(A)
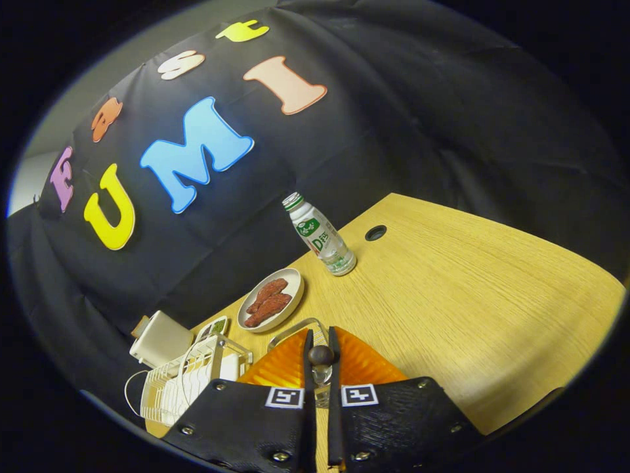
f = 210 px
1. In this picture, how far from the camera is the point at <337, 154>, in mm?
599mm
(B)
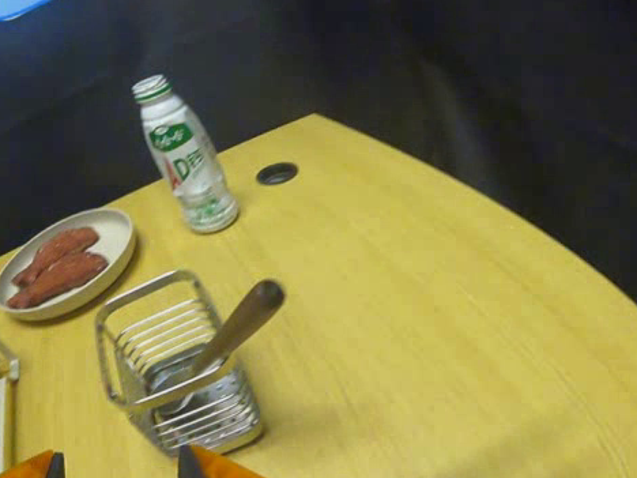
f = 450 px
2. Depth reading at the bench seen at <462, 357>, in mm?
287mm
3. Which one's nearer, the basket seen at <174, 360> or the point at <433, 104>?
the basket seen at <174, 360>
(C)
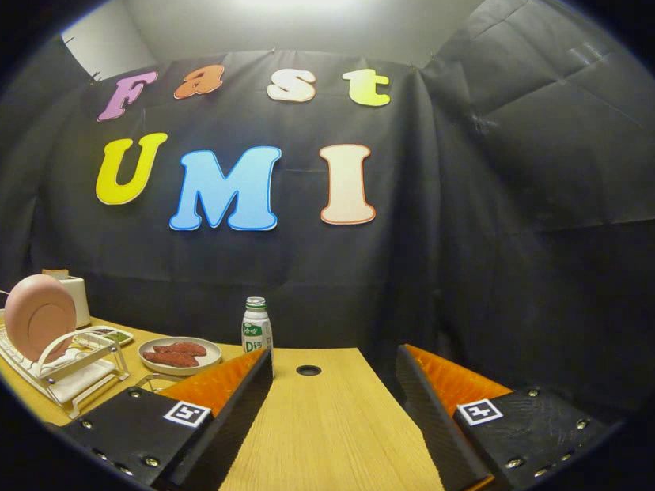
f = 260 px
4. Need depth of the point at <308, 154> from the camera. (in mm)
774mm
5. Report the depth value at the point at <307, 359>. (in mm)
571mm
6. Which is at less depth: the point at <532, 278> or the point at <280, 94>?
the point at <532, 278>
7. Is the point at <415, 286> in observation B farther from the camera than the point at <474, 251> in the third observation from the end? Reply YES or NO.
YES
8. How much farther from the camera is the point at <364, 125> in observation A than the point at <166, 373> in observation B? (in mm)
286mm
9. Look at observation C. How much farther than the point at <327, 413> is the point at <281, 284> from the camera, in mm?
399mm
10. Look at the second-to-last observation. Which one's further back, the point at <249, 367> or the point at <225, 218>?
the point at <225, 218>
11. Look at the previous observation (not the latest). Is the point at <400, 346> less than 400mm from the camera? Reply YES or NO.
YES
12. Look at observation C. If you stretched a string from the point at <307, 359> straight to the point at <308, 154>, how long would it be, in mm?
677mm
